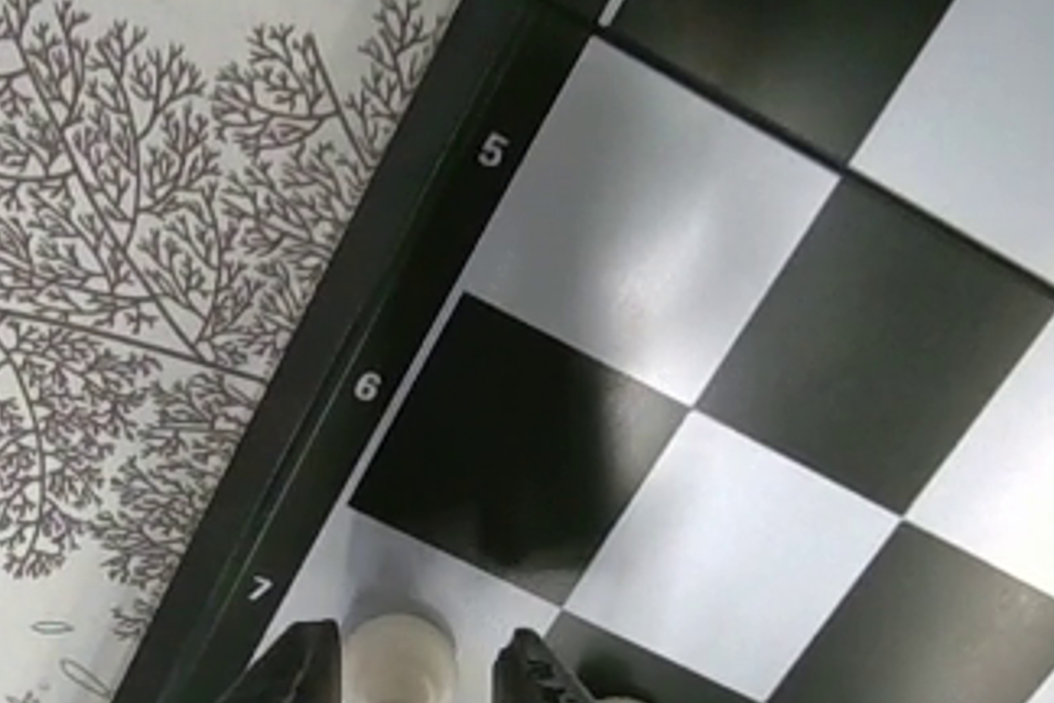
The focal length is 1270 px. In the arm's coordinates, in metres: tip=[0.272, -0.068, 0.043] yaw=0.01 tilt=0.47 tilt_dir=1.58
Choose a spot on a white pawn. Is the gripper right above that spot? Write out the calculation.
White pawn: at (398, 655)
Going straight down, the gripper lands at: (412, 586)
Error right in the picture ≈ -0.002 m
Error up in the picture ≈ -0.008 m
Picture right, in the arm's axes = (cos(yaw), sin(yaw)) = (cos(0.01), sin(0.01)) = (1.000, 0.010)
Picture up, in the arm's axes = (-sin(yaw), cos(yaw)) = (-0.010, 1.000)
Move = error right · picture right + error up · picture up = -0.002 · (1.000, 0.010) + (-0.008) · (-0.010, 1.000) = (-0.002, -0.008) m
Goal = tip + move = (0.272, -0.068) + (-0.002, -0.008) = (0.270, -0.076) m
Distance to move = √((-0.002)² + (-0.008)²) = 0.008 m
Lined up (within 0.02 m)? 0.008 < 0.02, so yes
